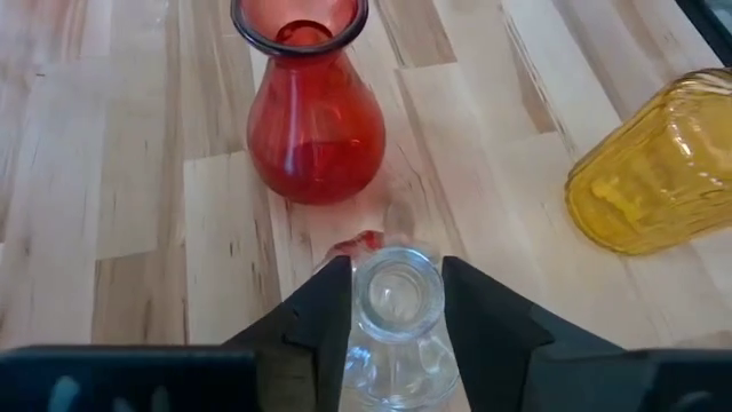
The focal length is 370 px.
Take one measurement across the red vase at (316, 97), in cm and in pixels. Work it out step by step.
Actual size ≈ 5.2 cm
Opposite edges: (253, 105), (371, 91)
Size in the image = √((371 − 253)² + (105 − 91)²) = 119 px
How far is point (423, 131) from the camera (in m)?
0.223
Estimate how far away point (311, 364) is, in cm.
5.7
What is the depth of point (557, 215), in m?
0.205
